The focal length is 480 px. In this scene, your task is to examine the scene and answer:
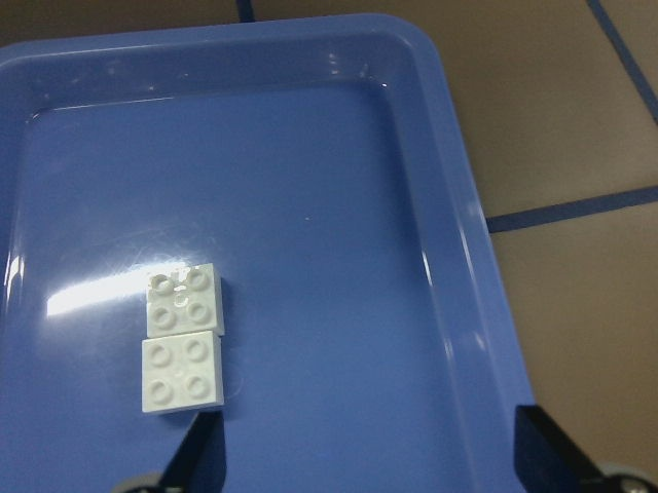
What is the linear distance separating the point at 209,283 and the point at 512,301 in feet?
0.51

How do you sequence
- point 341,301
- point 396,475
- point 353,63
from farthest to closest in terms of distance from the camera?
point 353,63
point 341,301
point 396,475

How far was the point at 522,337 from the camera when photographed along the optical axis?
24.3 centimetres

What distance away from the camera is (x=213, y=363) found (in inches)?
8.64

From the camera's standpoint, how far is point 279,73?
0.29m

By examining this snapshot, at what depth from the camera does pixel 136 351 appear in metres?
0.23

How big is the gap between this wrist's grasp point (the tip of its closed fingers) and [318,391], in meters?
0.07

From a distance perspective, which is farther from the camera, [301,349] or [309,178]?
[309,178]

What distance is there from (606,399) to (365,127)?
19.2 cm

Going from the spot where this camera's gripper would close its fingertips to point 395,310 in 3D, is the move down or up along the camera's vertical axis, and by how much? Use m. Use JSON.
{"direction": "up", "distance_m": 0.025}

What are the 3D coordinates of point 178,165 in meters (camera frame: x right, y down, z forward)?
(-0.087, -0.046, 0.273)

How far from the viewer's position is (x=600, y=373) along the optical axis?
9.32 inches

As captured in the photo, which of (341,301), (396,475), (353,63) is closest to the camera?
(396,475)

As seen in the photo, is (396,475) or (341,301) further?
(341,301)

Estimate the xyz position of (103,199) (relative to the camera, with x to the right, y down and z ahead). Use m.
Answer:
(-0.126, -0.026, 0.264)

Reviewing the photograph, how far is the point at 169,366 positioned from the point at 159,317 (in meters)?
0.02

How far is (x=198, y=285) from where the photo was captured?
0.744 ft

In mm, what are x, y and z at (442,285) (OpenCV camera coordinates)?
(57, 20, 243)

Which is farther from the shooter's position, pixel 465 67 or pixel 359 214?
pixel 465 67

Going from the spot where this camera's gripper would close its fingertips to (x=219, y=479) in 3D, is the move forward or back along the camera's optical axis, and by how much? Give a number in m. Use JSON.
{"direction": "back", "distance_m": 0.021}

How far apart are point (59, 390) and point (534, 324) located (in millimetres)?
236

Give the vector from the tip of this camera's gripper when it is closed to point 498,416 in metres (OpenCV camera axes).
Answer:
(0.060, 0.015, 0.044)

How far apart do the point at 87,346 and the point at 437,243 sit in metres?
0.18

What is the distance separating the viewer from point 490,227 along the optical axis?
0.26 meters

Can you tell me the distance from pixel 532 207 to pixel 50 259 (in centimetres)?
26.3

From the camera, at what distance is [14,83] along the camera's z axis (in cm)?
26.7

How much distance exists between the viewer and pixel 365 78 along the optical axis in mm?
298
